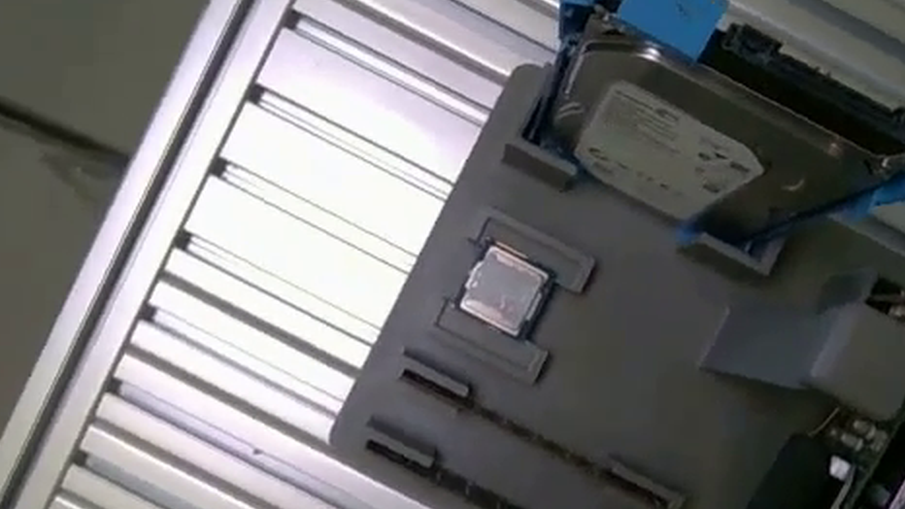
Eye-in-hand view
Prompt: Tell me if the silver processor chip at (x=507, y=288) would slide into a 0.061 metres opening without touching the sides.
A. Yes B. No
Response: A

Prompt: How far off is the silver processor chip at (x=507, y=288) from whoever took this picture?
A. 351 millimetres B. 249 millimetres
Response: A

